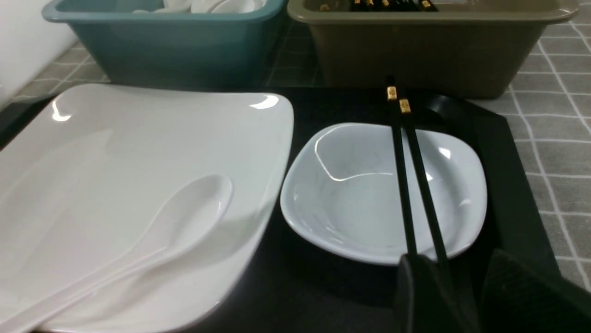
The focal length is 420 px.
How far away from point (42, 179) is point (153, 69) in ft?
0.48

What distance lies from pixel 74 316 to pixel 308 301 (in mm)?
133

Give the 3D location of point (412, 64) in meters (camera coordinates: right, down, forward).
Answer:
(0.094, -0.095, 0.364)

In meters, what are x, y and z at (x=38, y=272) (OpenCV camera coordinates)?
(-0.168, 0.062, 0.265)

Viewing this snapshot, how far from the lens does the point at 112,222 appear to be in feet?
0.96

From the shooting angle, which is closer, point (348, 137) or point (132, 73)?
point (348, 137)

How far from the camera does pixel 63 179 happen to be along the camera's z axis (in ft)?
1.08

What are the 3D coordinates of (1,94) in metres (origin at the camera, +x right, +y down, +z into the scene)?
(-0.319, -0.084, 0.442)

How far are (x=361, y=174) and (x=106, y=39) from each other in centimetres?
26.4

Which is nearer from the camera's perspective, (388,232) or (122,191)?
(388,232)

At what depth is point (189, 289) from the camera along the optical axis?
0.24 m

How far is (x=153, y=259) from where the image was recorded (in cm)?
26.2

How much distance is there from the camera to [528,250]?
224mm

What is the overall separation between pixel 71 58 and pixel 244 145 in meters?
0.33

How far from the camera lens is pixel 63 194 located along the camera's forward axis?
316mm

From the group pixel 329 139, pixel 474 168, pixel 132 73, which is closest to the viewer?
pixel 474 168

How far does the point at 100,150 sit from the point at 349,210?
215 mm

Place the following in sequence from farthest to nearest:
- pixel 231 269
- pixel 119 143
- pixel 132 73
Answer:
pixel 132 73 > pixel 119 143 > pixel 231 269

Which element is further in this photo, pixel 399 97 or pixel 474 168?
pixel 399 97

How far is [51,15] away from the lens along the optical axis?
37.4 centimetres

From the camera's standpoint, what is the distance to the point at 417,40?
0.34 m

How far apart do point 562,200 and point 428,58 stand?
0.15 metres

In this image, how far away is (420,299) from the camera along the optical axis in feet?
0.28
